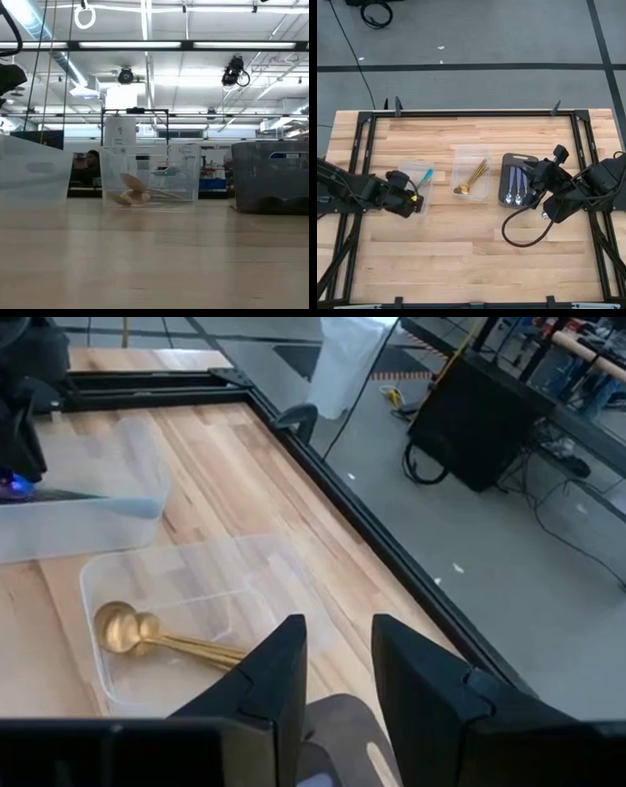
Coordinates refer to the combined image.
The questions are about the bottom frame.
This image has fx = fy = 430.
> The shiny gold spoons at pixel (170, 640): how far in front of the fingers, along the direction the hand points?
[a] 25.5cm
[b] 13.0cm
a
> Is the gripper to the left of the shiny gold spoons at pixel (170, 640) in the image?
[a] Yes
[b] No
b
